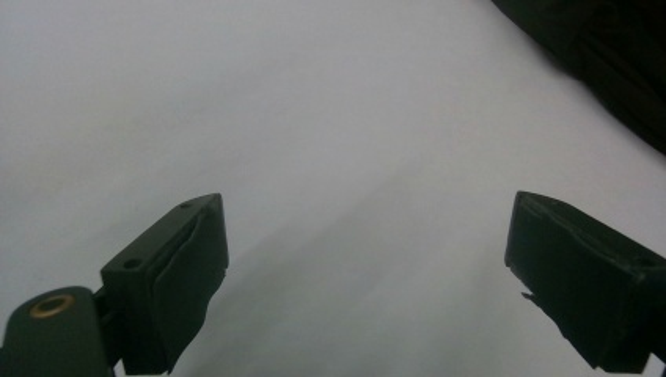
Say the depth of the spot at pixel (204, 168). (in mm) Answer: 138 mm
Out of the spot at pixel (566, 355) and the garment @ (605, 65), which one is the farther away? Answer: The garment @ (605, 65)
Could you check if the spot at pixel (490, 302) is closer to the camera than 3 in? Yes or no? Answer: No
